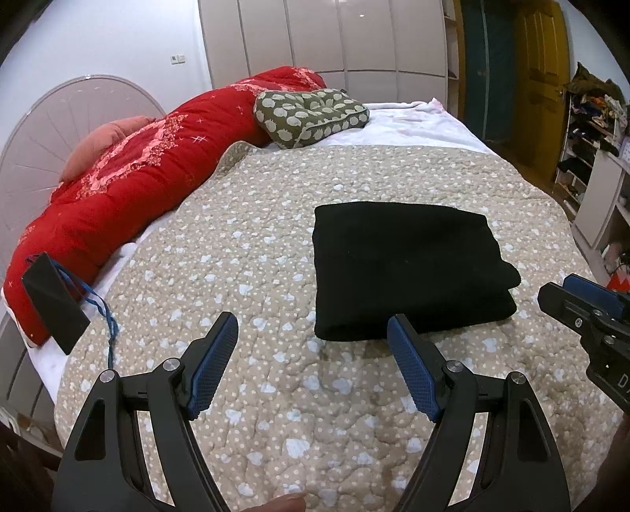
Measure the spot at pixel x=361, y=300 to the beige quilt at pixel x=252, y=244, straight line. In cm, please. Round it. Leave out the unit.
20
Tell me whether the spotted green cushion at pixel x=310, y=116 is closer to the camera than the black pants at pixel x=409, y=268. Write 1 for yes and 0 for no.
0
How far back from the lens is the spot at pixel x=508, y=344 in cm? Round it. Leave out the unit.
17
